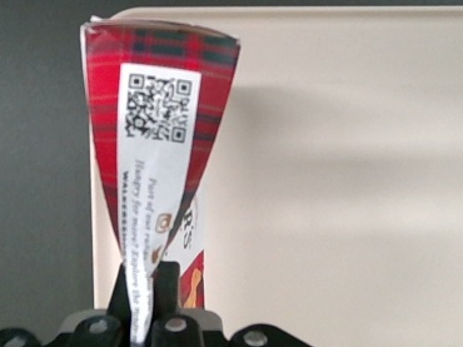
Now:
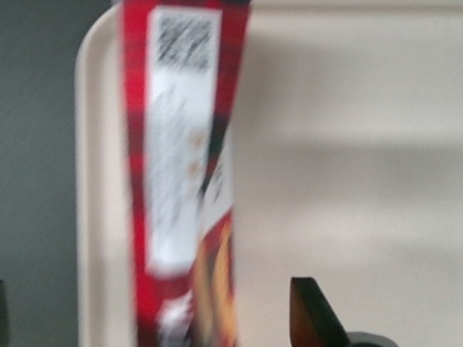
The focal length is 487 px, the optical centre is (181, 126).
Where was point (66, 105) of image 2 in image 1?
[78, 86]
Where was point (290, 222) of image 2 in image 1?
[248, 171]
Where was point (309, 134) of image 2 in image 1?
[260, 105]
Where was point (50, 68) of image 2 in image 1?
[65, 58]
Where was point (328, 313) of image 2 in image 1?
on the gripper
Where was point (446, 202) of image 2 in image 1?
[361, 154]
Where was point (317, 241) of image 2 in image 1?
[267, 185]
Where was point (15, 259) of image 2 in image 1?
[40, 204]
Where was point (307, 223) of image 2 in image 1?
[260, 172]
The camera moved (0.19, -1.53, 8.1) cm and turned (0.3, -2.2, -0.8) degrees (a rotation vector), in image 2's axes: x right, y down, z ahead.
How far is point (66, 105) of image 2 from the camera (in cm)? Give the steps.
Same point in image 1: (78, 86)
Lens distortion: small
Without the rotation = (78, 86) rotated by (-0.3, 2.2, 0.8) degrees = (98, 88)
Disparity in x = 98 - 66 = 32 px
Pixels from centre = 98 - 181 = -83 px
Depth = (focal length * move right - pixels from centre * move ahead) / disparity = (487 * 0.19 - (-83) * 8.1) / 32 = (92.53 - (-672.3)) / 32 = 764.83 / 32 = 23.9 cm
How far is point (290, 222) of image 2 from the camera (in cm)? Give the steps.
Same point in image 1: (248, 171)
Lens distortion: small
Without the rotation = (248, 171) rotated by (-0.3, 2.2, 0.8) degrees = (267, 175)
Disparity in y = 175 - 222 = -47 px
Pixels from centre = 175 - 126 = 49 px
Depth = (focal length * move down - pixels from centre * move ahead) / disparity = (487 * (-1.53) - 49 * 8.1) / (-47) = (-745.11 - 396.9) / (-47) = -1142.01 / (-47) = 24.3 cm
